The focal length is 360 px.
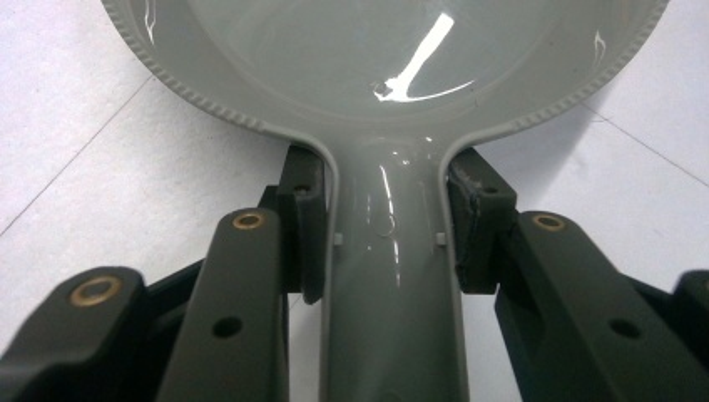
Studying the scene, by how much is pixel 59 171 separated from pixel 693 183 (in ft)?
0.711

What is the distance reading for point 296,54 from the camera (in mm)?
124

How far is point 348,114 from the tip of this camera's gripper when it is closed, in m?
0.026

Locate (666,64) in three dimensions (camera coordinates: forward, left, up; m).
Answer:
(0.128, -0.111, 0.049)

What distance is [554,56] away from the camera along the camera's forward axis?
0.113 meters

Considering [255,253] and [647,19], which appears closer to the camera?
[255,253]

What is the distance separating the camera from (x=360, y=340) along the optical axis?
0.082 meters

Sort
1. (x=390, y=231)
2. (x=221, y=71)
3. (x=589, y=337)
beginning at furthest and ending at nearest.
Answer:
(x=221, y=71) → (x=390, y=231) → (x=589, y=337)

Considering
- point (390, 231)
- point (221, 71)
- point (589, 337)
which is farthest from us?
point (221, 71)

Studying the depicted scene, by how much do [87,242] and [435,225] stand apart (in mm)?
115

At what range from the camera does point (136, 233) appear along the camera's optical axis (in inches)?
4.78

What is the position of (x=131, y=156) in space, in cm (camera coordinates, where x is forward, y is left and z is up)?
(12.7, 7.8, 1.6)

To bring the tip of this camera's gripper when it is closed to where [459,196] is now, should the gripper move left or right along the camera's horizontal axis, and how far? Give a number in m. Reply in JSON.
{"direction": "right", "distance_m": 0.020}

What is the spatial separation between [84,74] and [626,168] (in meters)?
0.195

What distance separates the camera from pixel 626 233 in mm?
117

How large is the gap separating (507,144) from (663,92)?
5.9 cm

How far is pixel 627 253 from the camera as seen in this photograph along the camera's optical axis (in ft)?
0.382

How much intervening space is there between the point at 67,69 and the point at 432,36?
134mm

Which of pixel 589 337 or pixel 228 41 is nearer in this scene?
pixel 589 337

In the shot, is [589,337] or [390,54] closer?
[589,337]

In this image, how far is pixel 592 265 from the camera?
2.49 inches

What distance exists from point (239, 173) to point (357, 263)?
0.060 metres

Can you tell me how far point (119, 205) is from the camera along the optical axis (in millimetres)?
123

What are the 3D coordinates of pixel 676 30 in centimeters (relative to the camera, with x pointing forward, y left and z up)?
(13.0, -11.6, 6.1)

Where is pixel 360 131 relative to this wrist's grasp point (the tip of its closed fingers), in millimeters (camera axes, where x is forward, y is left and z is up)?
(1, 3, 16)

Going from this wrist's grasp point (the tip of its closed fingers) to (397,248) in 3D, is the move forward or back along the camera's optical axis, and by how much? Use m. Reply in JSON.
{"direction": "back", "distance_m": 0.020}

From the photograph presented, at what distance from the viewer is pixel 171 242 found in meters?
0.121
